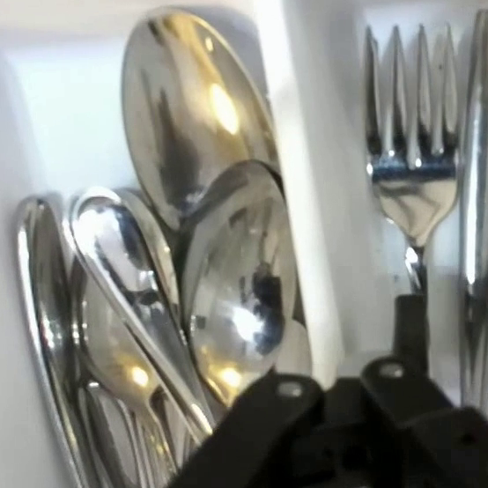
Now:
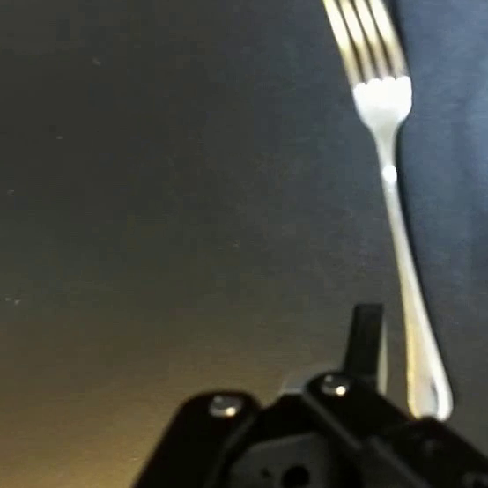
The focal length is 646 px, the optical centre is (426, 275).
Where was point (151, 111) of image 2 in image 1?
out of view
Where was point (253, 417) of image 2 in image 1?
on the gripper
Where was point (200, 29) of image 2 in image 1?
out of view
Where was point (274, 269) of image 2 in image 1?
out of view
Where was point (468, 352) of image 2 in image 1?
out of view
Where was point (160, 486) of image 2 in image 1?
on the gripper
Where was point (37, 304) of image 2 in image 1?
out of view
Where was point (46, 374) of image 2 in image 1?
out of view
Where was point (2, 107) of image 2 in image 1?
out of view
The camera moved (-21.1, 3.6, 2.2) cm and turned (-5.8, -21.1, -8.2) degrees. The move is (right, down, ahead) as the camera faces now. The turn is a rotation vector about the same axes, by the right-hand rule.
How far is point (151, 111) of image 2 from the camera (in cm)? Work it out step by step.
In image 1: out of view, so can't triangulate
Estimated depth: about 31.3 cm
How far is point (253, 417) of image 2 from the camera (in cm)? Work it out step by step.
In image 1: it moves with the camera, so can't triangulate
Estimated depth: about 11.0 cm
